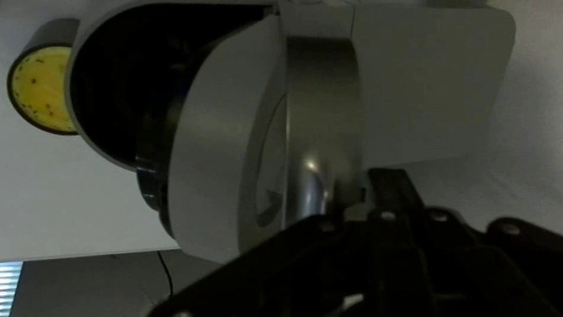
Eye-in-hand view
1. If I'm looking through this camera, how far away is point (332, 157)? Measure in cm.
Approximately 13.4 centimeters.
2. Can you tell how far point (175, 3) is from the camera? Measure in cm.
Approximately 23.0 centimeters.
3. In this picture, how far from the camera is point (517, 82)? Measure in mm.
Approximately 645 millimeters.
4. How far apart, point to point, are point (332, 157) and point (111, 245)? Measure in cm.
Approximately 58.5 centimeters.
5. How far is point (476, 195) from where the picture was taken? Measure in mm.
Approximately 719 millimeters.
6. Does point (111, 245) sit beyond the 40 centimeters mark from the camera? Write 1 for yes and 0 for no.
1
